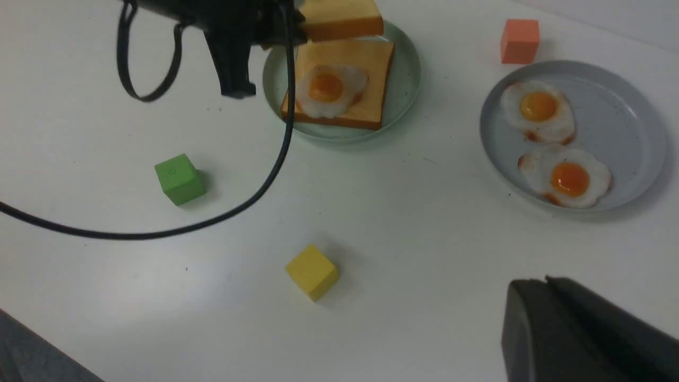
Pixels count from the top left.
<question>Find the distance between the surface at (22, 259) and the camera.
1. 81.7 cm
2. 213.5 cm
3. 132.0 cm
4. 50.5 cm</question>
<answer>4</answer>
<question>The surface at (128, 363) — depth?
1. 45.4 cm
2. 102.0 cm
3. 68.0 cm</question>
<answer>1</answer>
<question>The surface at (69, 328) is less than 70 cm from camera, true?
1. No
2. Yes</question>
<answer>2</answer>
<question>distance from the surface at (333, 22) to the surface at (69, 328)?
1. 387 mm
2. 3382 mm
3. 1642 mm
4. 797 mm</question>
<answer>1</answer>
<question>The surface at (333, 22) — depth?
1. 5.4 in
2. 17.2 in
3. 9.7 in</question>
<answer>2</answer>
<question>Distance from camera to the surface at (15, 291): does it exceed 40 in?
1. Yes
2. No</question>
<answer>2</answer>
